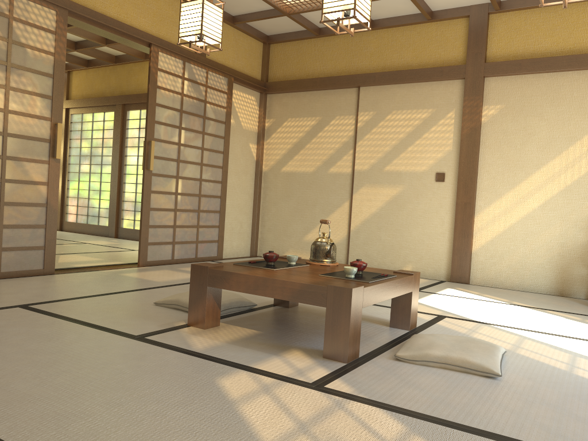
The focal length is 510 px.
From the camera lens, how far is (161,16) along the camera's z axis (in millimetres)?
5353

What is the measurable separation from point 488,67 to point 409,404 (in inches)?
176

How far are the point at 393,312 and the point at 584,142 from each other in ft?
10.4

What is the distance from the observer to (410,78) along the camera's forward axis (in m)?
5.82

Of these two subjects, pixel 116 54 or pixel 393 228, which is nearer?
pixel 393 228

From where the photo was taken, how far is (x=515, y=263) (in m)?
5.28

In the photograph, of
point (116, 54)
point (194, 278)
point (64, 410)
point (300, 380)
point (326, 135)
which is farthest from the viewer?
point (116, 54)

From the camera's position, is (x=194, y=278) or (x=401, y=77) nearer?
(x=194, y=278)

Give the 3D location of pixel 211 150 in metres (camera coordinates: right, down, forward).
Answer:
(-0.98, -0.83, 6.01)

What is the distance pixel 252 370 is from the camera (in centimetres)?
217

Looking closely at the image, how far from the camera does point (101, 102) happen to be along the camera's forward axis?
8.66 m

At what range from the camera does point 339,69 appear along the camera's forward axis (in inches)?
251

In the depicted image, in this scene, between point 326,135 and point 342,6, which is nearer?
point 342,6

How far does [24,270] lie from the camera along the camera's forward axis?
13.7 feet

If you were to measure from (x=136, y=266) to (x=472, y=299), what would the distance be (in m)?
3.24

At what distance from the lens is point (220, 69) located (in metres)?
6.10

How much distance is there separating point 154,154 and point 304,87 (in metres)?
2.28

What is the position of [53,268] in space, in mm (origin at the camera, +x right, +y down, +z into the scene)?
(-2070, 413, 4386)

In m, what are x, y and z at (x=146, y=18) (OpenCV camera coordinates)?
(-1.51, -2.06, 5.19)

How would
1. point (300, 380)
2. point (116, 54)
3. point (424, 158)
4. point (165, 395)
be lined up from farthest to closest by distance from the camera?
1. point (116, 54)
2. point (424, 158)
3. point (300, 380)
4. point (165, 395)

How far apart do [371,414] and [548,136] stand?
434cm

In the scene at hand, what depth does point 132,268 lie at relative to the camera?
501cm

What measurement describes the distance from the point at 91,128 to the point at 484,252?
22.5 feet
